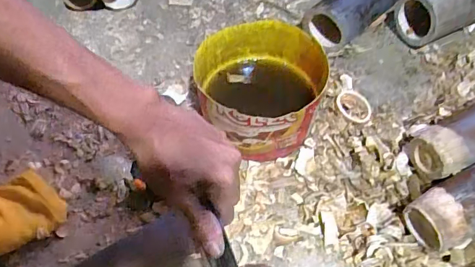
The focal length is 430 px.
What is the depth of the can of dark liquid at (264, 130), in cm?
53.0
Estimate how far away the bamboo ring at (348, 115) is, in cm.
55.3
